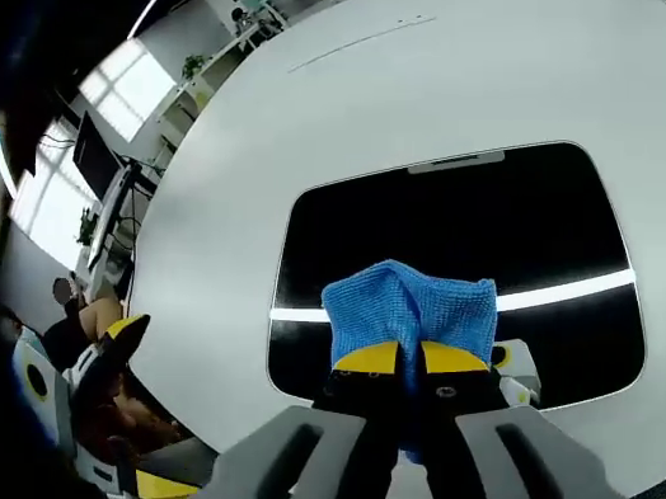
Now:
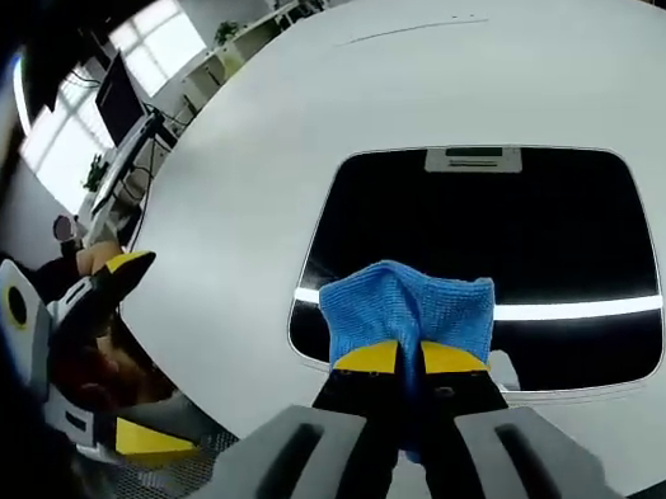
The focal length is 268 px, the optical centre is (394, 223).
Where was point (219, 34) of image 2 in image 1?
[186, 69]
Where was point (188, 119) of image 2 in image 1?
[167, 161]
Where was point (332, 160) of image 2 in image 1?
[298, 193]
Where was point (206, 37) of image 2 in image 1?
[174, 74]
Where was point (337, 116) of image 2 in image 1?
[299, 145]
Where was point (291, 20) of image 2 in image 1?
[254, 45]
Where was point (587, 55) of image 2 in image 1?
[543, 36]
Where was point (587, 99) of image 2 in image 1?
[546, 84]
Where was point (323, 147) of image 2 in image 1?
[289, 181]
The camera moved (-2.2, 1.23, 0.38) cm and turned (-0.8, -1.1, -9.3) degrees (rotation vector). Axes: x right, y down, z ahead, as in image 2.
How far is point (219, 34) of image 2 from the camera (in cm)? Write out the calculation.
Same point in image 1: (186, 69)
Lens distortion: too large to triangulate
Depth ≈ 274.9 cm
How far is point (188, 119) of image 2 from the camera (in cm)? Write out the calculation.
Same point in image 1: (167, 161)
Lens distortion: too large to triangulate
Depth ≈ 341.8 cm
